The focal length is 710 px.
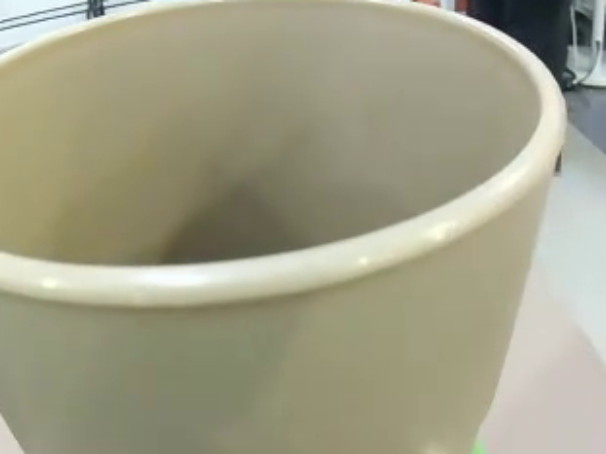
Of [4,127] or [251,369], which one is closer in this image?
[251,369]

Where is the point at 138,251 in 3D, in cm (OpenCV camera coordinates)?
(-2.9, 0.4, 12.2)

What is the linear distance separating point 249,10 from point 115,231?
0.04m

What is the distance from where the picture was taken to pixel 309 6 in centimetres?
11.3

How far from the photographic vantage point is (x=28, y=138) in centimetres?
10.1

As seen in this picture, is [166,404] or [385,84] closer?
[166,404]

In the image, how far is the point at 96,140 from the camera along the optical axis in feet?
0.37

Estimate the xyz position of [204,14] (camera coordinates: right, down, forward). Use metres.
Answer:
(-0.016, -0.036, 0.114)

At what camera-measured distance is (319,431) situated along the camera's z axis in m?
0.06

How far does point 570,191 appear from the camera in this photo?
6.559ft

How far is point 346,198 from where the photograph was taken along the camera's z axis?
0.12 m

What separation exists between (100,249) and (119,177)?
0.042ft

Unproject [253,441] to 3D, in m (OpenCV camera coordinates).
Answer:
(-0.004, 0.020, 0.063)

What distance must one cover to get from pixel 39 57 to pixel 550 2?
194.9cm

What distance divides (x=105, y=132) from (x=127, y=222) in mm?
16

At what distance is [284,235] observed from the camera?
0.13 m

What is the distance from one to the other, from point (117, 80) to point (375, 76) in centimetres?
4.2

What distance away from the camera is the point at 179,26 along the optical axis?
0.11 metres

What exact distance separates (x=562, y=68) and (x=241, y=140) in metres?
2.10

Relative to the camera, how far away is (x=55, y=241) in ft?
0.35

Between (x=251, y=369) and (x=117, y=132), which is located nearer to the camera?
(x=251, y=369)
